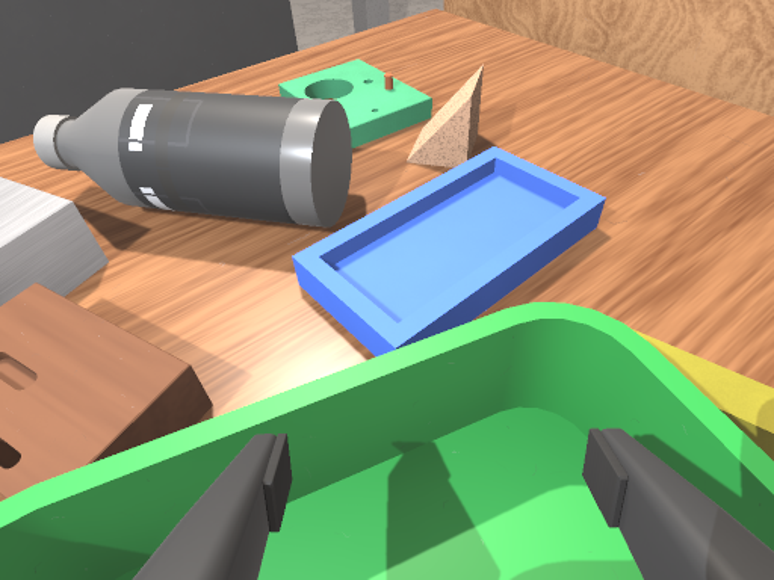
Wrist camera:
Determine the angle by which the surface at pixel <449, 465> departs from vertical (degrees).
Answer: 90
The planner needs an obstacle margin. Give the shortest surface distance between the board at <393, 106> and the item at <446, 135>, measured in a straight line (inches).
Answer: 0.3
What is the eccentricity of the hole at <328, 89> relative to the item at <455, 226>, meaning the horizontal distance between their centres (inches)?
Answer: 7.2
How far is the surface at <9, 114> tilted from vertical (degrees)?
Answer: 0
